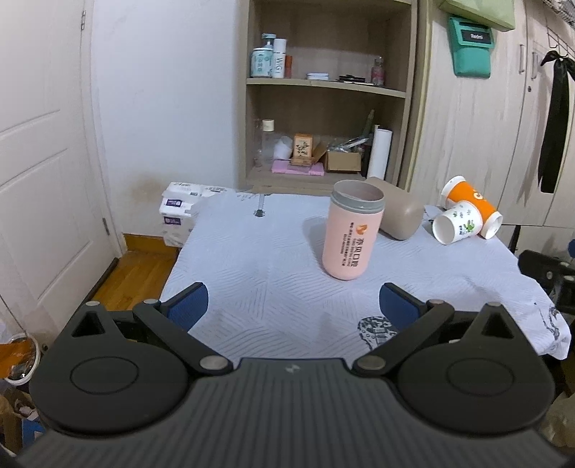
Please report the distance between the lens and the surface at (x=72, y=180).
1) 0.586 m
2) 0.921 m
2) 0.921 m
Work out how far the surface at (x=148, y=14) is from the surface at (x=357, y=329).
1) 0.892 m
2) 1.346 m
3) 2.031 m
2) 1.346 m
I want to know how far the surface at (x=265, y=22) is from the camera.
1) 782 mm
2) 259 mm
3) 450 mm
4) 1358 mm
1) 782 mm
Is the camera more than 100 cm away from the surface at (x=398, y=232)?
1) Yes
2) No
2) No
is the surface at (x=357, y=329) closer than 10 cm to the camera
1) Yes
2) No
2) No
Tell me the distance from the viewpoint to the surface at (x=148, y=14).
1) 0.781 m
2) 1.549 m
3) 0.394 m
1) 0.781 m
